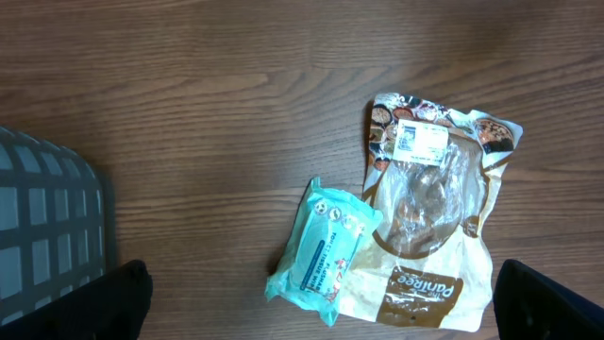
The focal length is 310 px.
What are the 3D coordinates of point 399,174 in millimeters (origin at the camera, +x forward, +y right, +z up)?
(302, 95, -3)

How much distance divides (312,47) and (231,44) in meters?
0.09

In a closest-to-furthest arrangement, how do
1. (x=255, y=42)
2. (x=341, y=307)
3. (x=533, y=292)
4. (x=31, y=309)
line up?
(x=533, y=292) → (x=31, y=309) → (x=341, y=307) → (x=255, y=42)

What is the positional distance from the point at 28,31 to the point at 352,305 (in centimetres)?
43.7

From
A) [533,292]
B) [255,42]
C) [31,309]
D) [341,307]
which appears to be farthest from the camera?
[255,42]

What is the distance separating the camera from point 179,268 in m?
0.31

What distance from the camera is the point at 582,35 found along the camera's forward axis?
0.34 m

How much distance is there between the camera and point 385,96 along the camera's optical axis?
30.3 centimetres

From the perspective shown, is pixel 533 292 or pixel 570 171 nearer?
pixel 533 292

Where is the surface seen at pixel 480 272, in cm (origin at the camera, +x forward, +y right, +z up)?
(30.4, 17.8, -10.1)

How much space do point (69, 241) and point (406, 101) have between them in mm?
313

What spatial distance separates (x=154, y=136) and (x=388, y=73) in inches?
10.08

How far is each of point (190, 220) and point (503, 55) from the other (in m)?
0.38

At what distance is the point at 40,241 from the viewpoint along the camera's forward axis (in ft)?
0.65

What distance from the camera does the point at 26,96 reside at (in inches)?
12.39

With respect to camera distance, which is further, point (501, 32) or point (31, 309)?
point (501, 32)

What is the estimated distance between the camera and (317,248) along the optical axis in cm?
28.8

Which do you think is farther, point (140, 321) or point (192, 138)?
point (192, 138)

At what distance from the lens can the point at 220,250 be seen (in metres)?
0.31

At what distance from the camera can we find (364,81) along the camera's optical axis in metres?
0.33

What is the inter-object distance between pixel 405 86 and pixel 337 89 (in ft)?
0.24

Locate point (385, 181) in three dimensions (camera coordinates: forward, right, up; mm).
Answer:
(305, 82, -11)

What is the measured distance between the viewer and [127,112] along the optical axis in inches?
12.50
